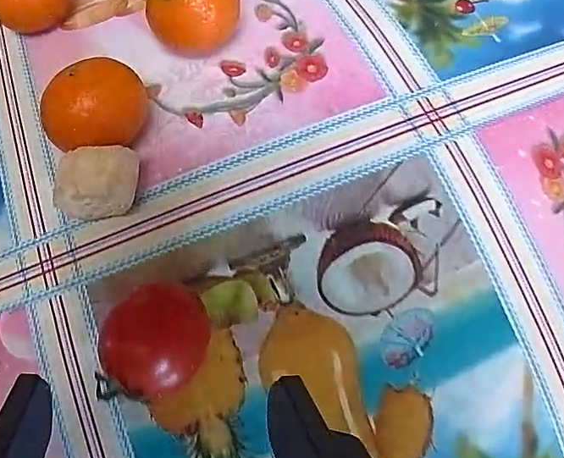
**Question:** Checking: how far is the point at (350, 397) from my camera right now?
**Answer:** 14.7 centimetres

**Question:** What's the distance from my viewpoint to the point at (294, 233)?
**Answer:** 16.6 centimetres

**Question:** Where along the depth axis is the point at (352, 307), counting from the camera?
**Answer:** 15.7 centimetres

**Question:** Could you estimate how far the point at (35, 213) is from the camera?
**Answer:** 17.0 centimetres

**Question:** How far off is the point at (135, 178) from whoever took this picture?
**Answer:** 15.9 centimetres

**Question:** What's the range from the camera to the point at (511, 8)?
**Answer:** 20.1 centimetres

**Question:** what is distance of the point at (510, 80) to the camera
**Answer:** 18.7 centimetres

